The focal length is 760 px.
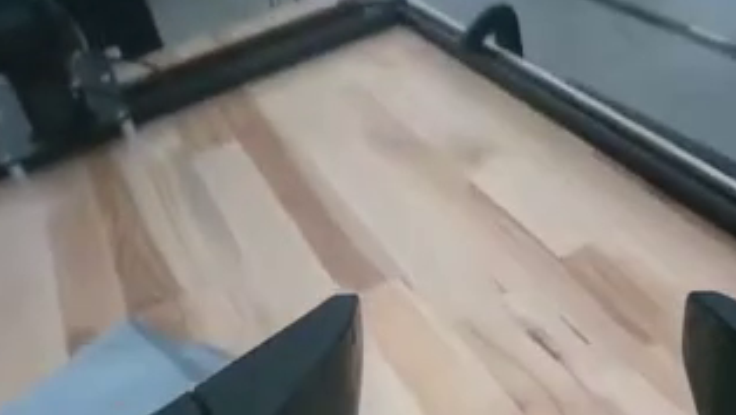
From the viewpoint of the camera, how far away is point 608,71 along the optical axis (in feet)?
7.82

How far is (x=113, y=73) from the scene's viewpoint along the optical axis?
857mm

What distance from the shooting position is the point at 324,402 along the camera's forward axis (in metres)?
0.09

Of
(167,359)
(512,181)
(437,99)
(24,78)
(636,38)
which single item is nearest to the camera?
(167,359)

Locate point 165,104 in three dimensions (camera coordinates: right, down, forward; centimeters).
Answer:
(-20.5, -10.6, 80.2)

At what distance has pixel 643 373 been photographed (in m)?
0.40

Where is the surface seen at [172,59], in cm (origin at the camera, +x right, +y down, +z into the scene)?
(-21.4, -16.4, 86.7)

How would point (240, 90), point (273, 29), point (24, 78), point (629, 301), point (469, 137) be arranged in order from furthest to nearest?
point (273, 29) > point (240, 90) > point (24, 78) > point (469, 137) > point (629, 301)

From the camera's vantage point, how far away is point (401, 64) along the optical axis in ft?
2.53

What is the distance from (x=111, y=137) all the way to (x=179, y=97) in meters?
0.08

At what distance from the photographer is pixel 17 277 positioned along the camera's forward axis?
623mm

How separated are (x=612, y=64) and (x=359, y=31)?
177.1 centimetres

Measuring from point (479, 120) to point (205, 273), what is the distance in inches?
10.20

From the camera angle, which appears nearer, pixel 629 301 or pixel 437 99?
pixel 629 301

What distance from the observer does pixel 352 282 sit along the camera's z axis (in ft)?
1.72

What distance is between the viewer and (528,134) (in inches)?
24.26

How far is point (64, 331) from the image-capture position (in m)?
0.56

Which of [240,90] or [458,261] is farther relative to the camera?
[240,90]

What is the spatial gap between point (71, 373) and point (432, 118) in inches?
13.76

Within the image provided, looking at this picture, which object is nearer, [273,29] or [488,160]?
[488,160]

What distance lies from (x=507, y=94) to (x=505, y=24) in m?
0.11

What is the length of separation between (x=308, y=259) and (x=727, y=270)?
284mm

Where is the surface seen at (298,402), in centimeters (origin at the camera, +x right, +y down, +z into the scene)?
(-0.7, 1.9, 7.8)
